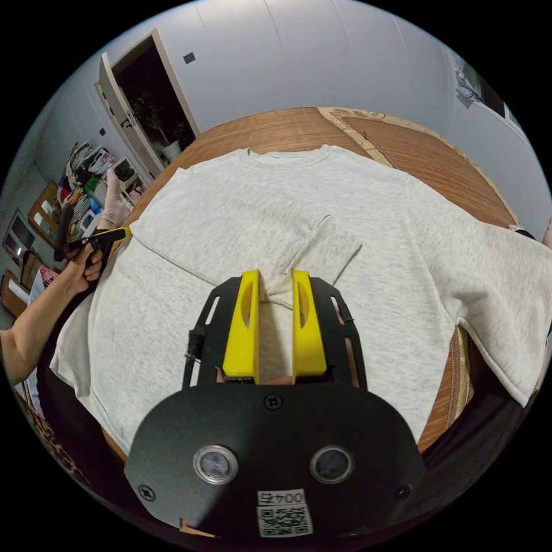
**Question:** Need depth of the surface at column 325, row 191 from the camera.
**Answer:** about 25.9 centimetres

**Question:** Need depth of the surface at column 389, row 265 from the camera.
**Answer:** about 17.5 centimetres

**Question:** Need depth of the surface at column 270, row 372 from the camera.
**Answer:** about 15.6 centimetres

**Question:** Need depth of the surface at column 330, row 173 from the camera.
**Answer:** about 27.8 centimetres

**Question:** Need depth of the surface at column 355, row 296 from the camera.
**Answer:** about 17.1 centimetres

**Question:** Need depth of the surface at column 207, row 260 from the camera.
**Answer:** about 23.3 centimetres

